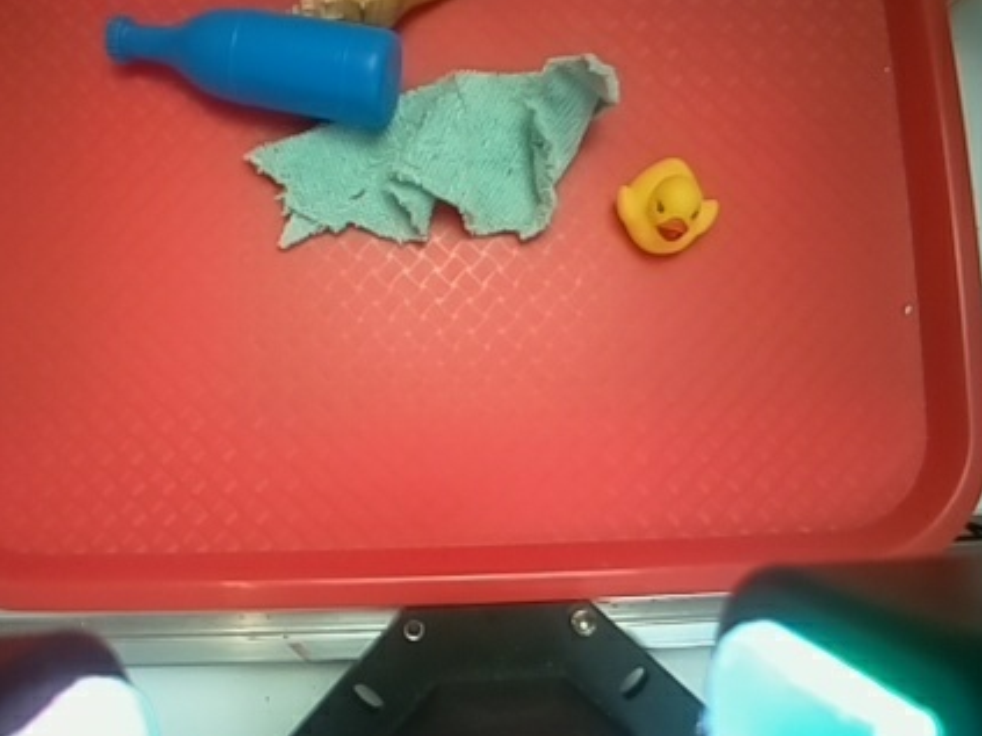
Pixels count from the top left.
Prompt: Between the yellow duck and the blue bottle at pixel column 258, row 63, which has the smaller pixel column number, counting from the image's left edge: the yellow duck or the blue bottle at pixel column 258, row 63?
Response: the blue bottle

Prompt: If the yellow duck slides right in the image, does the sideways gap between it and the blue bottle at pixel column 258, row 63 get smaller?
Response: no

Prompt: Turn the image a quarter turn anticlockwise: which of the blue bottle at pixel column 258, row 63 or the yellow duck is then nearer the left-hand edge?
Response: the blue bottle

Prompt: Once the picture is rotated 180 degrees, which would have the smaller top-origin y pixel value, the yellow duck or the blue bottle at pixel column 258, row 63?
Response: the yellow duck

